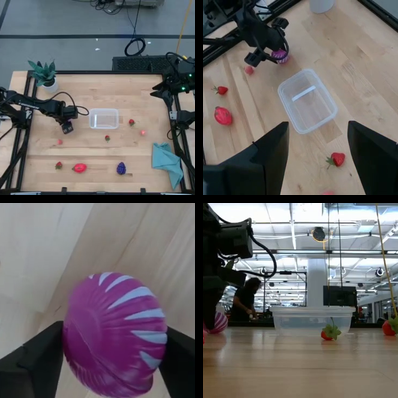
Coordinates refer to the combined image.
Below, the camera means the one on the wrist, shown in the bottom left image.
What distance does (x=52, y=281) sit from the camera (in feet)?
0.376

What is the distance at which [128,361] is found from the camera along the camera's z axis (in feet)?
0.259

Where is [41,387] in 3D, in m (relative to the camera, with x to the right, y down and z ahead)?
(-0.020, 0.031, 0.068)

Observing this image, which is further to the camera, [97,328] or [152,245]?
[152,245]

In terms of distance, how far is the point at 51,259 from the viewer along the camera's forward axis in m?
0.112

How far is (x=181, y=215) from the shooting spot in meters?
0.106

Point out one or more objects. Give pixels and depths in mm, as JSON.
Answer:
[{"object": "magenta ball", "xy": [114, 335], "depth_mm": 80}]

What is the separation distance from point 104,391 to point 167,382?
29 millimetres

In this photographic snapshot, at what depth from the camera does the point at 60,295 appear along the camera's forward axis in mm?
116

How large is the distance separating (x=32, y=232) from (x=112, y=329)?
0.072 meters

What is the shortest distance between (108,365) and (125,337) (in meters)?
0.014

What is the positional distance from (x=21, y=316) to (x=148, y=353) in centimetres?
7.9

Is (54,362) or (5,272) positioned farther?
(5,272)

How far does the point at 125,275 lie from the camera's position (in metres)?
0.094

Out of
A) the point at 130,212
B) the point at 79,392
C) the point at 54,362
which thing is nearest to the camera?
the point at 54,362

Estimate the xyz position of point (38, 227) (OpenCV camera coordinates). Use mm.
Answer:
(-34, -41, 108)

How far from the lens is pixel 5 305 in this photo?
4.64 inches

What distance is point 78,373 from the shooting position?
0.089m
